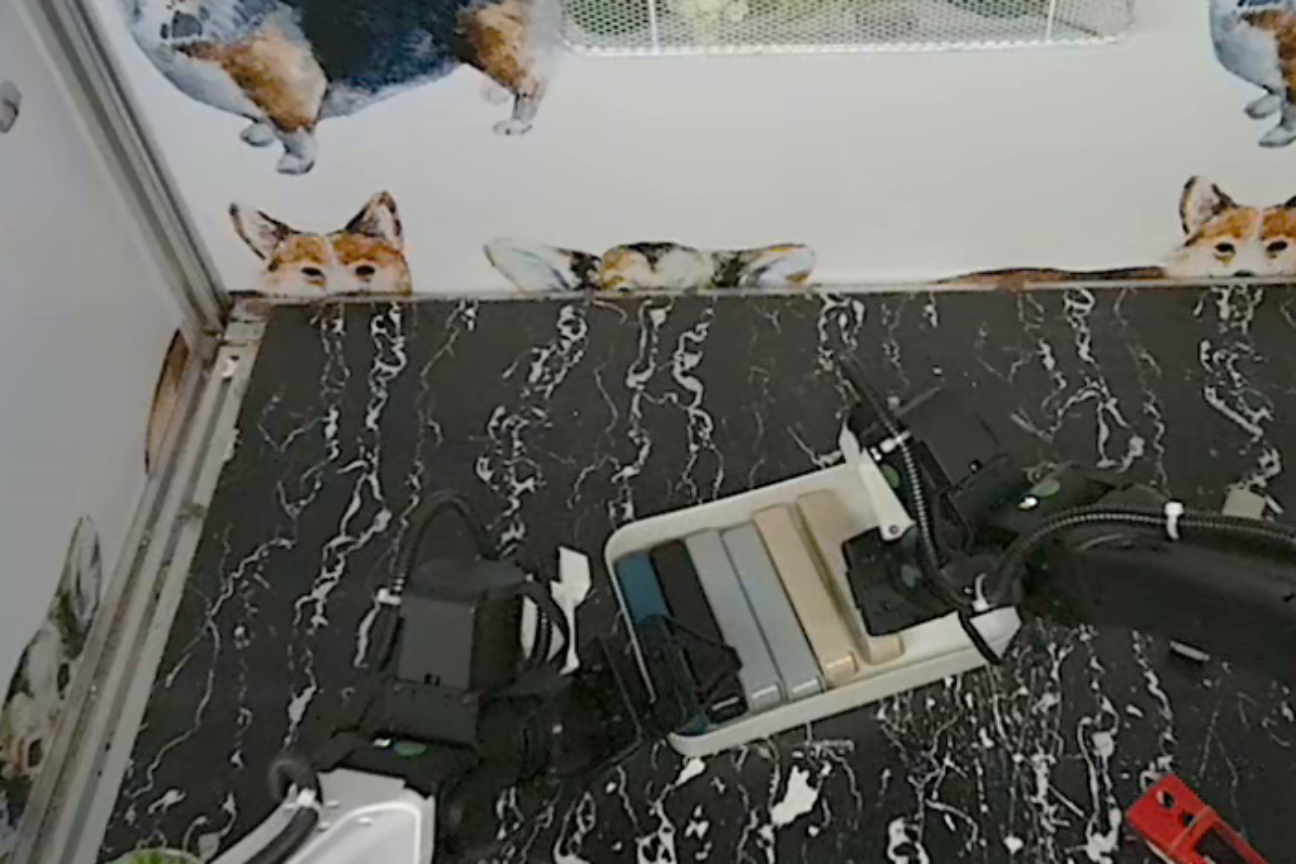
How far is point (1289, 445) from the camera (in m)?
1.132
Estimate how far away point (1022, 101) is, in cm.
113.1
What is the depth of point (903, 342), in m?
1.209
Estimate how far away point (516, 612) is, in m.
0.734
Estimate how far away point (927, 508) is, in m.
0.766
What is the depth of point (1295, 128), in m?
1.166
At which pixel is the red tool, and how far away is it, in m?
(1168, 816), 0.913 m
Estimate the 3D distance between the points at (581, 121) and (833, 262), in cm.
26.4
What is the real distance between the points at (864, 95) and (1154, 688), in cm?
51.8
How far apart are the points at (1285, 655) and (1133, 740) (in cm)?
40.3
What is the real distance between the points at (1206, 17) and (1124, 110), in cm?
10.2
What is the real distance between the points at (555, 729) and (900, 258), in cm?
62.8
